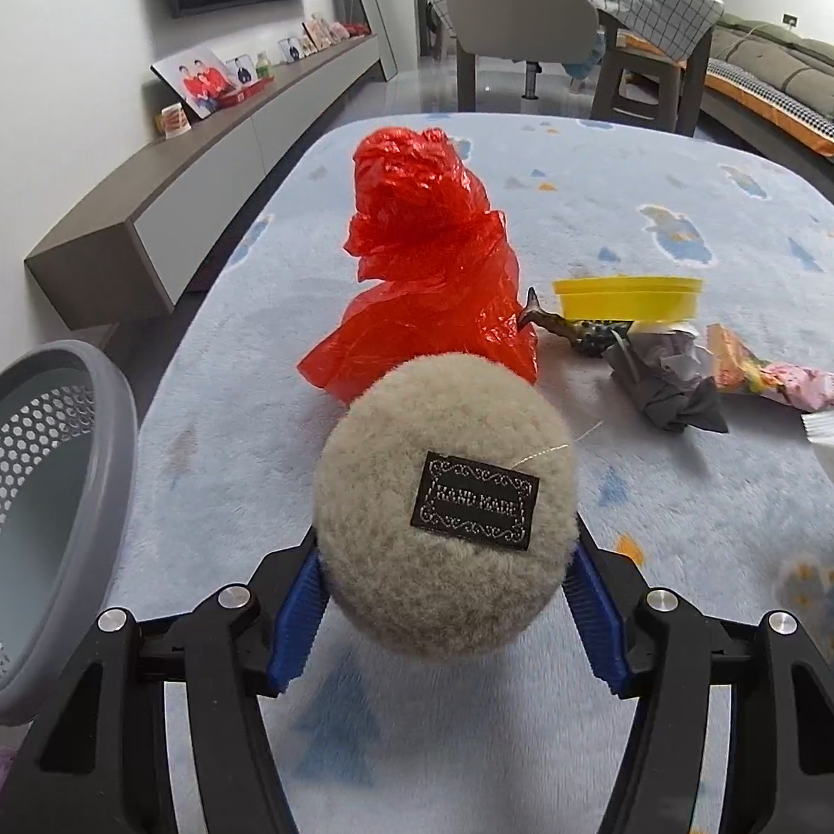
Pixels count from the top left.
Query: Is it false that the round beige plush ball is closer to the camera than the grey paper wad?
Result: no
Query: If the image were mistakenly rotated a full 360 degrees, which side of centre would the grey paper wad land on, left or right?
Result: right
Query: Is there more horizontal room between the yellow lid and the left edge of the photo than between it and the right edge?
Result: yes
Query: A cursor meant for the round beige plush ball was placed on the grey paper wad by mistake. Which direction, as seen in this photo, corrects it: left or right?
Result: left
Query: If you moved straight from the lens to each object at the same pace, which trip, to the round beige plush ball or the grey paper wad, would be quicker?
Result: the round beige plush ball
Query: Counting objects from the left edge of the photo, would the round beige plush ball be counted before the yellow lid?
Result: yes
